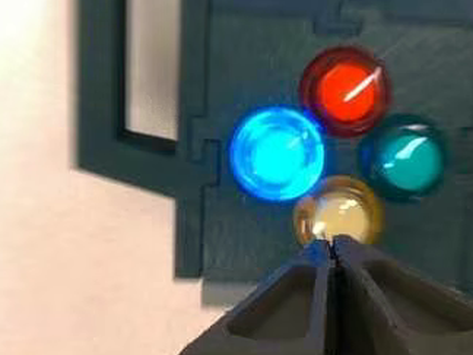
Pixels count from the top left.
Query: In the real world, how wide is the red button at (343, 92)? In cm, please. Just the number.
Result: 3
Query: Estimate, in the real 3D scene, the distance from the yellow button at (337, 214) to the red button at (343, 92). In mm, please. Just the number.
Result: 44
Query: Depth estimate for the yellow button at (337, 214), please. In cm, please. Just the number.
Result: 23
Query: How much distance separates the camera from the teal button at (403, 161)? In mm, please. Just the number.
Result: 231
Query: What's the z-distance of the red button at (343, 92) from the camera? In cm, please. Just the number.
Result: 23
